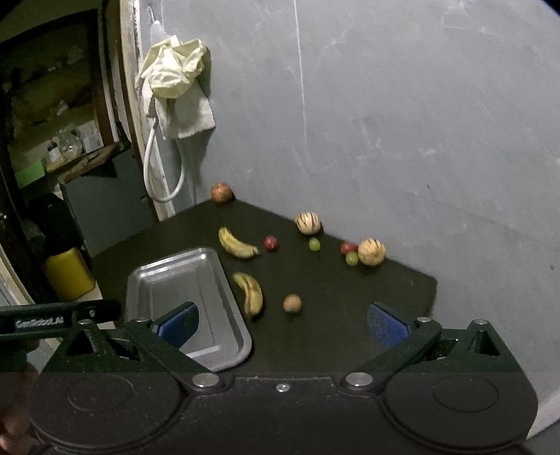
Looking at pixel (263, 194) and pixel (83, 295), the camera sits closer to pixel (263, 194).
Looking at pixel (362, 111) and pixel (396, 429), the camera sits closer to pixel (396, 429).
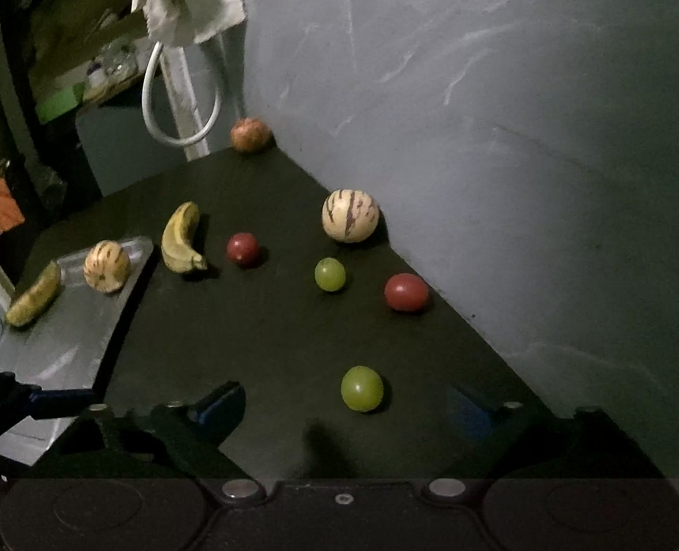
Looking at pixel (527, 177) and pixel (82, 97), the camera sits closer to pixel (527, 177).
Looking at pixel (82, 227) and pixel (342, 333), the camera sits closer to pixel (342, 333).
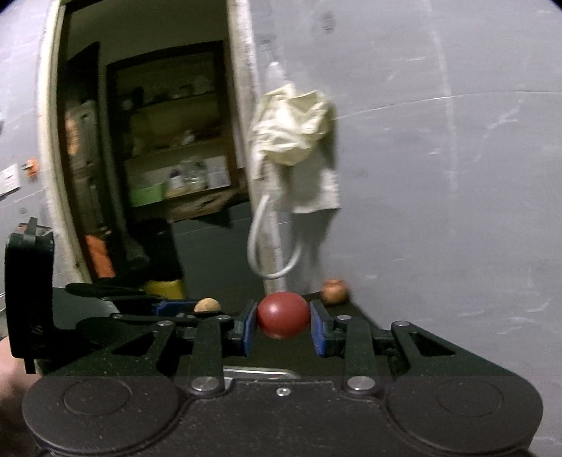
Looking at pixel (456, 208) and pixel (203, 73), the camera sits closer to pixel (456, 208).
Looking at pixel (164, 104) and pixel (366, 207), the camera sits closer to pixel (366, 207).
